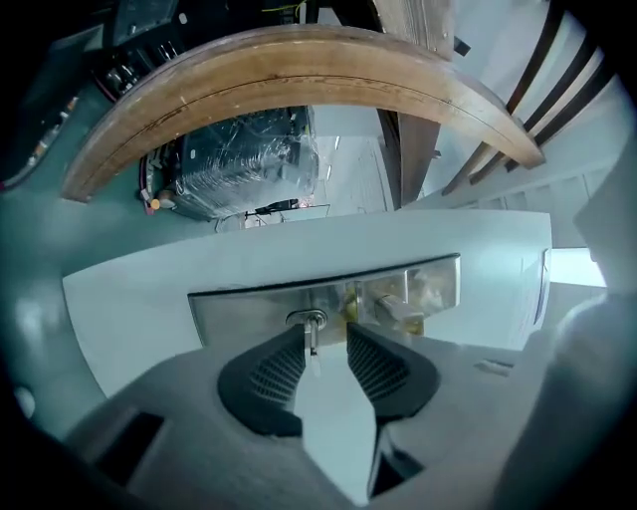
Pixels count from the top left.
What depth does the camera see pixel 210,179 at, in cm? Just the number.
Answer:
58.8
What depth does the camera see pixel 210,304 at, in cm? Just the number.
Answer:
13.0
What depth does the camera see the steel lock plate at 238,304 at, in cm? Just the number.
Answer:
13.1
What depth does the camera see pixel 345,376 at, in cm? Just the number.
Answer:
15.2
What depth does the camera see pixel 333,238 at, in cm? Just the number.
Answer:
14.1
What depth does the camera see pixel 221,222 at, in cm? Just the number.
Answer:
144.7
